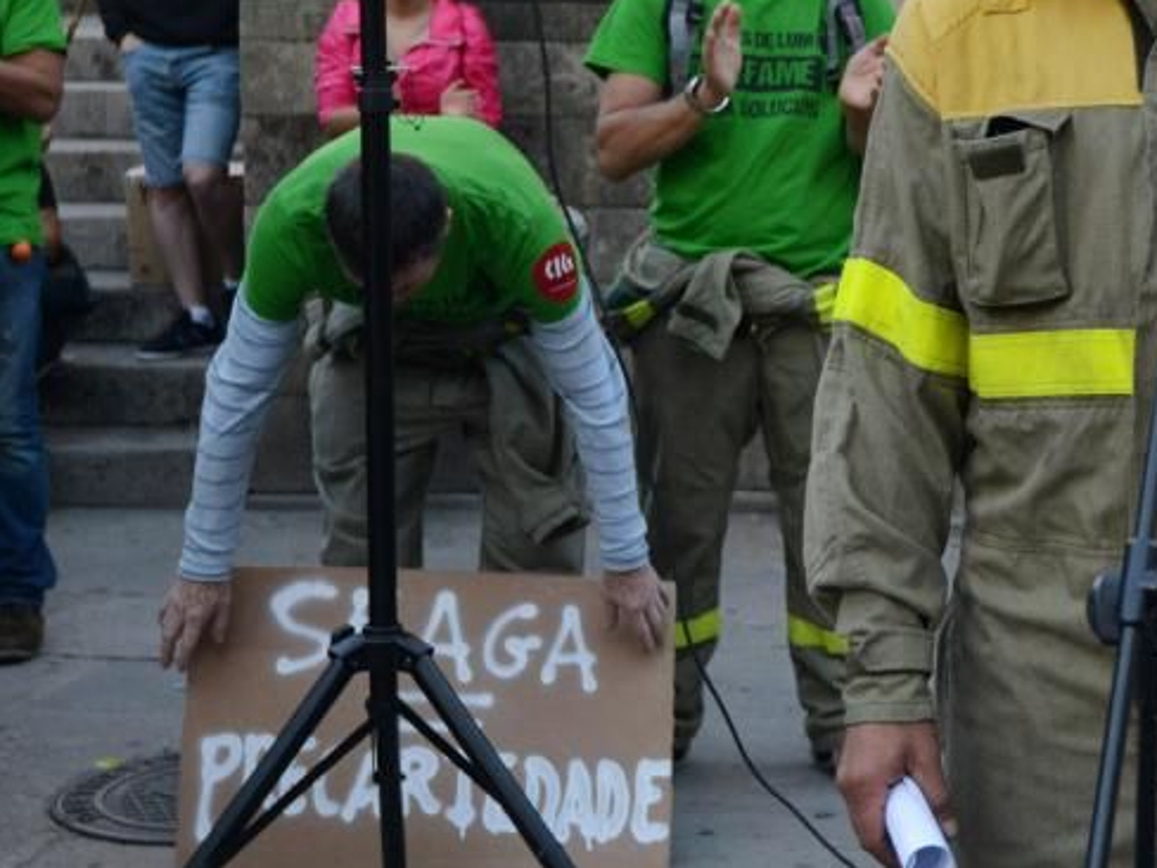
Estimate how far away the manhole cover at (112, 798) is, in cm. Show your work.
Endpoints: (47, 806), (177, 806)
True size ≈ 27.8 cm
Size in the image = 177 - 47 = 130 px
Focal length ≈ 2770 px
Depth = focal length · true size / size in the image = 2770 · 27.8 / 130 = 592.4 cm
